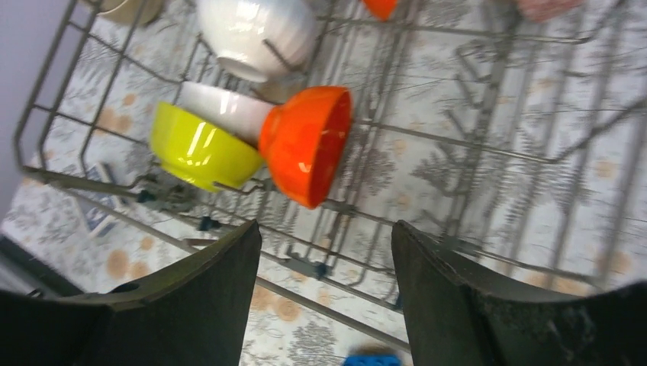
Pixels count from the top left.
If a printed copy of the photo were rotated by 180 degrees once, where would the yellow-green bowl at x=205, y=156 be, right or left?
A) left B) right
Answer: B
In the picture, is moving to the yellow-green bowl at x=205, y=156 from the centre a move towards or away from the left edge?
A) towards B) away from
Answer: A
